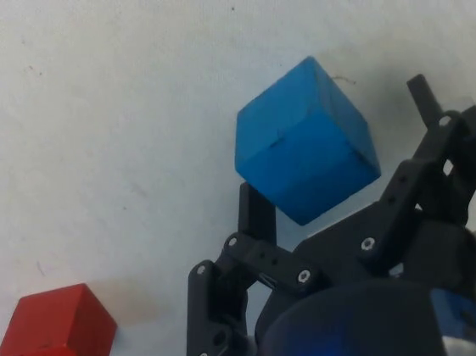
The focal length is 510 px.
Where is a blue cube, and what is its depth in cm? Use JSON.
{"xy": [306, 140], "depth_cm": 22.6}
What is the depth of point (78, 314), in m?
0.338
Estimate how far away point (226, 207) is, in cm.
31.5
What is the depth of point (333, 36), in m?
0.248
